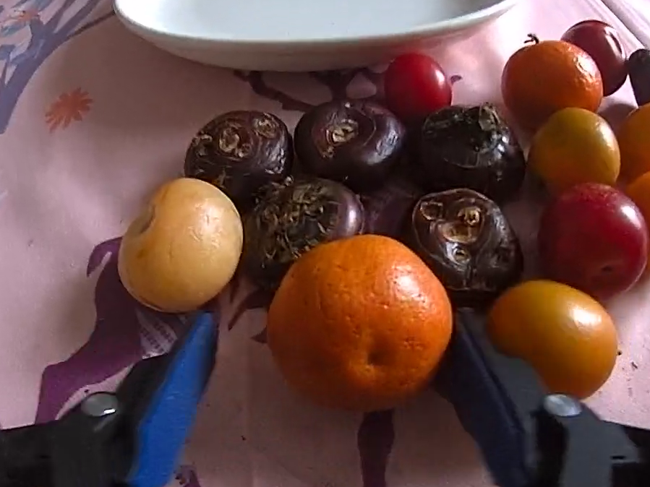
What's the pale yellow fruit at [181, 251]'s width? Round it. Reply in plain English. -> Measured across, the pale yellow fruit at [181, 251] comes to 3cm.
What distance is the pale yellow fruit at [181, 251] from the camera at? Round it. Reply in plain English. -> The pale yellow fruit at [181, 251] is at a depth of 12cm.
